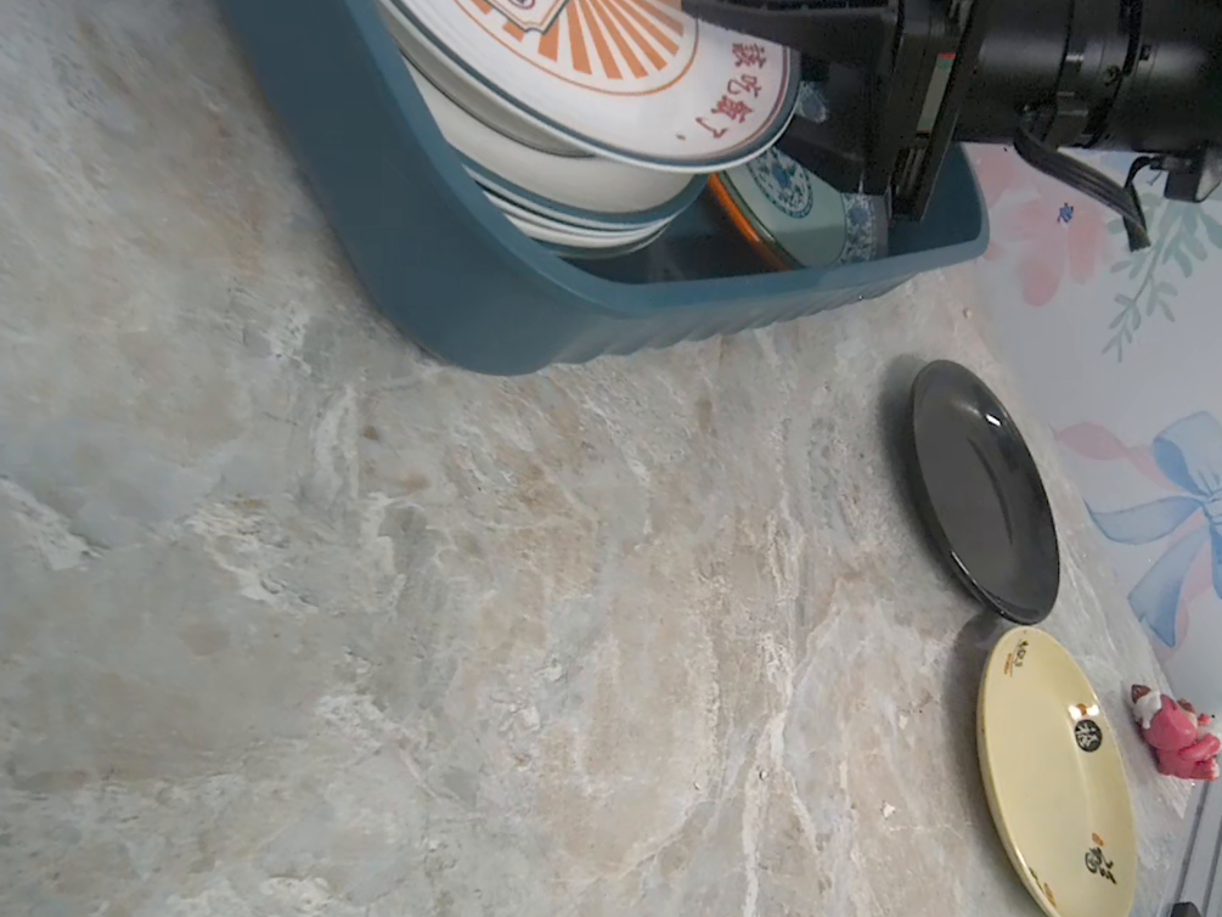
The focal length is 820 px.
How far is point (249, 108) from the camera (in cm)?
23.9
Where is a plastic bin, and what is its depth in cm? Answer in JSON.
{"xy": [450, 256], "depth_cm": 20.6}
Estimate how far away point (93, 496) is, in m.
0.184
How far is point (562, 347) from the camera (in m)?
0.241
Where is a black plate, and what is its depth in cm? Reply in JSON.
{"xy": [979, 496], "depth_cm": 47.5}
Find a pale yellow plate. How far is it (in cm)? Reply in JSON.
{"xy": [1056, 778], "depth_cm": 45.0}
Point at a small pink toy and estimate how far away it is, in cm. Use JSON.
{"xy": [1177, 730], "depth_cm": 53.3}
